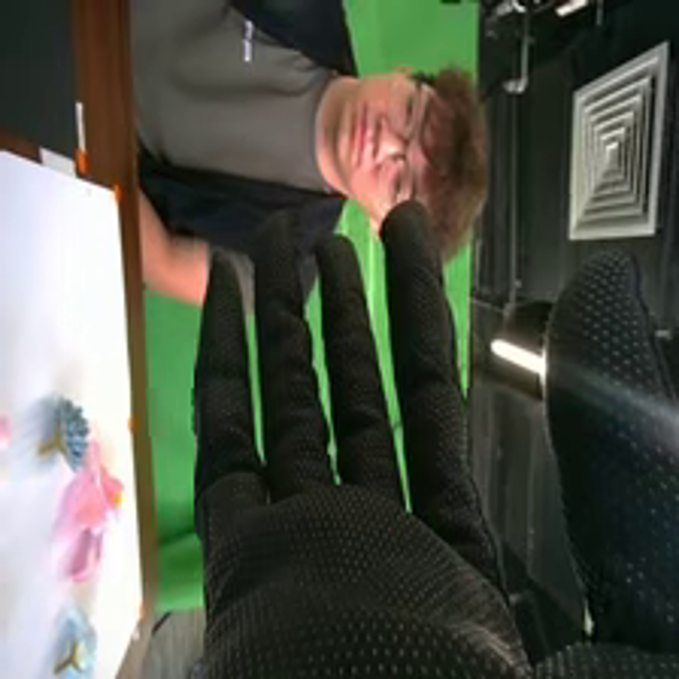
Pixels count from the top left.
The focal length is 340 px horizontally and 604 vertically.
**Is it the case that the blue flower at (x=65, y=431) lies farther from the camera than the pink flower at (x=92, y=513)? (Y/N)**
N

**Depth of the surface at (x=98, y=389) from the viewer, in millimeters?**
341 millimeters

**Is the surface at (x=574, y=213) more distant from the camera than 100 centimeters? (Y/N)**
Y

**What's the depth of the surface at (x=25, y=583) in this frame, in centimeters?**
24.5 centimeters

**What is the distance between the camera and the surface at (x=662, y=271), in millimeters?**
1500 millimeters

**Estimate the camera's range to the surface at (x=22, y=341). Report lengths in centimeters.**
24.5 centimeters

